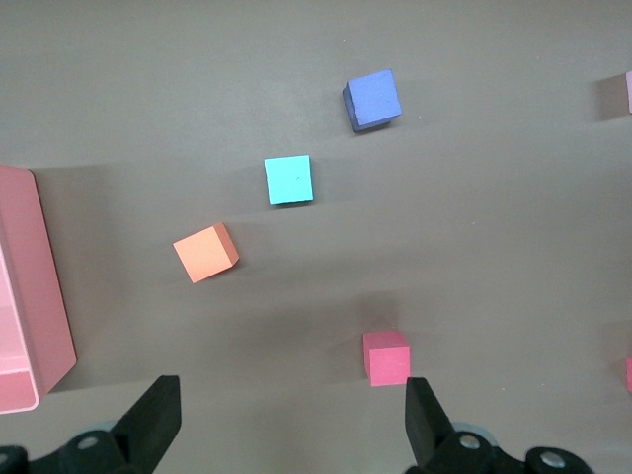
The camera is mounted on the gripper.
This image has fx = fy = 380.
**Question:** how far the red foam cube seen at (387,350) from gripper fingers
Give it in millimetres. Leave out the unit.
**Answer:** 406

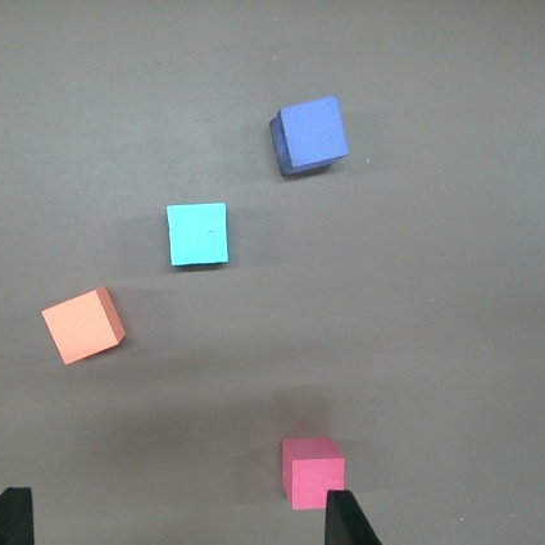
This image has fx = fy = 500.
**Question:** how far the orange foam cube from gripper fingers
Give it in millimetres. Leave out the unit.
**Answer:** 363

